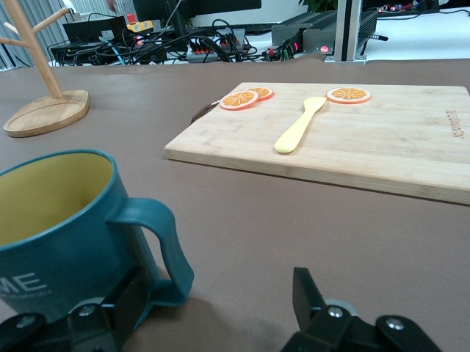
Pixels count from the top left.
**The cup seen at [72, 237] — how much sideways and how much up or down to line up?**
2.4 inches to the left and 1.6 inches up.

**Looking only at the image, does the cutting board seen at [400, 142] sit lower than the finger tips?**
No.

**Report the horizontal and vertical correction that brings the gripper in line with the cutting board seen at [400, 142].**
Just 6.9 inches to the right and 3.5 inches up.

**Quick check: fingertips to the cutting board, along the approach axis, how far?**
Roughly 5.2 inches ahead of the tips.

